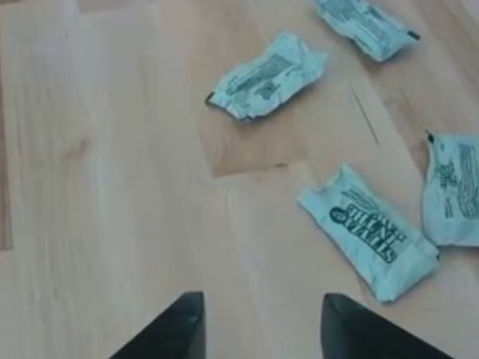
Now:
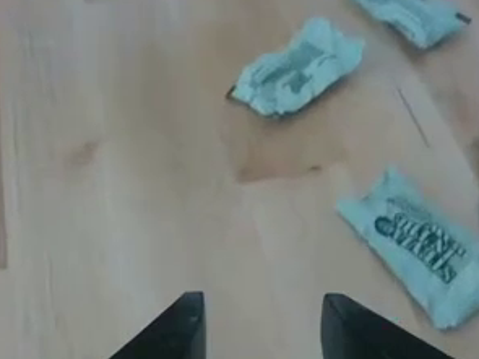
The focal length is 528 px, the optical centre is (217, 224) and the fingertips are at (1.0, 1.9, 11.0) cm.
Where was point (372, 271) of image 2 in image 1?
[326, 254]
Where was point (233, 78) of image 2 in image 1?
[211, 85]
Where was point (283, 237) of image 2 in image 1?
[252, 225]
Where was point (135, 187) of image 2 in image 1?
[124, 180]
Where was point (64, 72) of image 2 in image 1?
[61, 77]
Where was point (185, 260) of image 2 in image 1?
[168, 245]
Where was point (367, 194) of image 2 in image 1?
[324, 187]
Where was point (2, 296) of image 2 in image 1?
[8, 274]
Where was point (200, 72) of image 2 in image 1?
[182, 78]
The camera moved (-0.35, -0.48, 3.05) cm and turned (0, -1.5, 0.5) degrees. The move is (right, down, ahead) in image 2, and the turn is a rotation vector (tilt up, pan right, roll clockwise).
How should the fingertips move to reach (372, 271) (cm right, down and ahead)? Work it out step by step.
In image 1: (326, 254)
Lens distortion: small
With the camera's turn undone = (326, 254) rotated by (0, 1.5, -0.5) degrees = (341, 253)
Disparity in x = 341 - 372 = -31 px
Pixels from centre = 341 - 217 = 124 px
Depth = (focal length · move right - pixels from centre · move ahead) / disparity = (528 · (-0.35) - 124 · 3.05) / (-31) = (-184.8 - 378.2) / (-31) = -563 / (-31) = 18.2 cm
Right of the camera = (x - centre x) · depth / focal length = (372 - 217) · 18.2 / 528 = 5.3 cm
Down from the camera = (y - centre y) · depth / focal length = (271 - 224) · 18.2 / 528 = 1.6 cm
Offset = (right, down, depth) - fingertips = (5.3, 1.6, 18.2) - (1.0, 1.9, 11.0) = (4.3, -0.3, 7.2) cm
Between the fingers? no
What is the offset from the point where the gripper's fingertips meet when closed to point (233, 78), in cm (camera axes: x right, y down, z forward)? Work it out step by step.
In image 1: (211, 85)
Lens distortion: small
With the camera's turn undone = (211, 85) rotated by (0, 1.5, -0.5) degrees = (224, 85)
Disparity in x = 224 - 233 = -9 px, too small to triangulate
Depth by eye ≈ 22.6 cm
Right of the camera = (x - centre x) · depth / focal length = (233 - 217) · 22.6 / 528 = 0.7 cm
Down from the camera = (y - centre y) · depth / focal length = (78 - 224) · 22.6 / 528 = -6.2 cm
Offset = (right, down, depth) - fingertips = (0.7, -6.2, 22.6) - (1.0, 1.9, 11.0) = (-0.3, -8.1, 11.6) cm
Between the fingers? no
